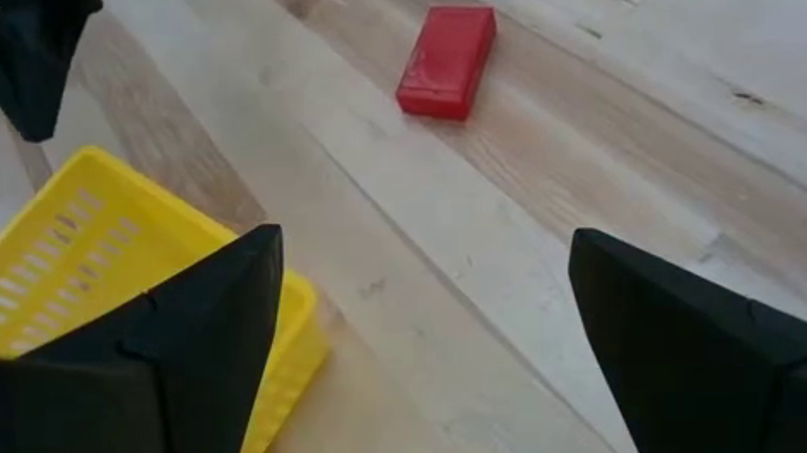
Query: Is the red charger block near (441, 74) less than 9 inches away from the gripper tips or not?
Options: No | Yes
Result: Yes
